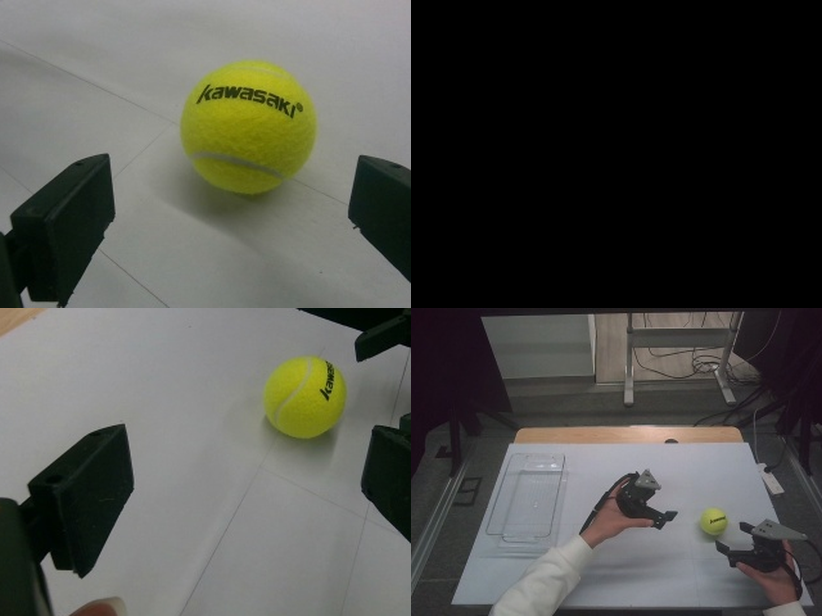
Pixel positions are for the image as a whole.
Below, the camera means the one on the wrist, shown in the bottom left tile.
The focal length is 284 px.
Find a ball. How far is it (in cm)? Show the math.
Position in the image: (305, 398)
Edge pixels: (264, 396), (346, 396)
Span in pixels = 346 - 264 = 82 px
Real span ~ 6.3 cm
Depth = focal length * real span / span in pixels = 284 * 6.3 / 82 = 21.8 cm
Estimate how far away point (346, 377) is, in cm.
30.9
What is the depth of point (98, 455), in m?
0.079
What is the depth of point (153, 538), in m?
0.197
